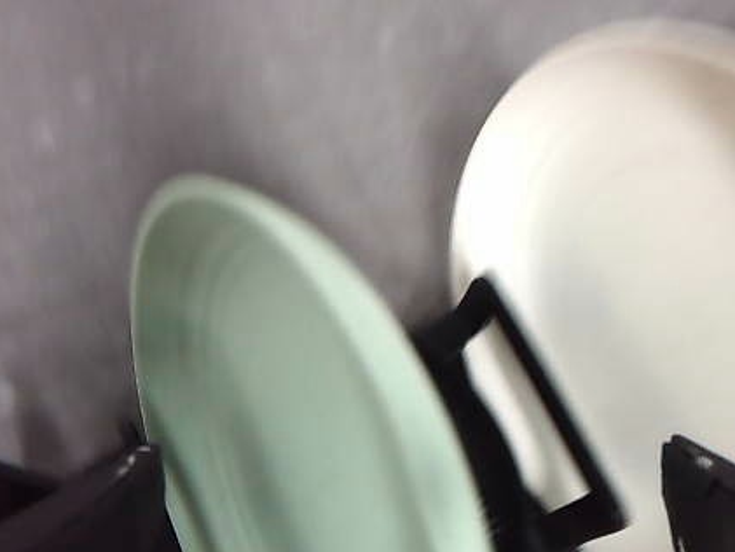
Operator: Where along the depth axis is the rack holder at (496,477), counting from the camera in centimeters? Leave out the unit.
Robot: 32.8
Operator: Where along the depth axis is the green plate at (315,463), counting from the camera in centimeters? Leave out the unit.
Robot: 23.9
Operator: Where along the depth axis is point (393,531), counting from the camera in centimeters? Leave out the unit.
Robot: 20.6
